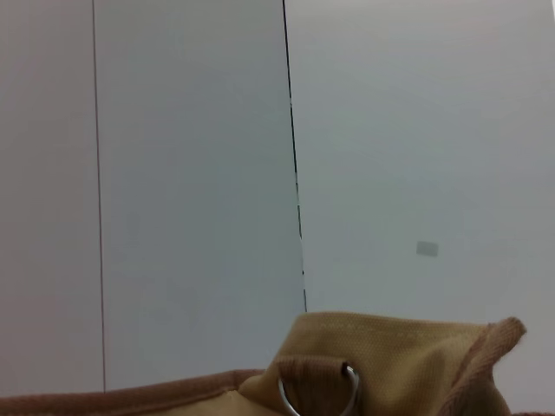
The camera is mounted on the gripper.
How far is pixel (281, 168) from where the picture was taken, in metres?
0.813 metres
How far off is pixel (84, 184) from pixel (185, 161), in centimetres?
14.7 centimetres
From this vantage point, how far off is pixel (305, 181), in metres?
0.837 metres
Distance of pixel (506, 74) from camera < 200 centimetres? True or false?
true
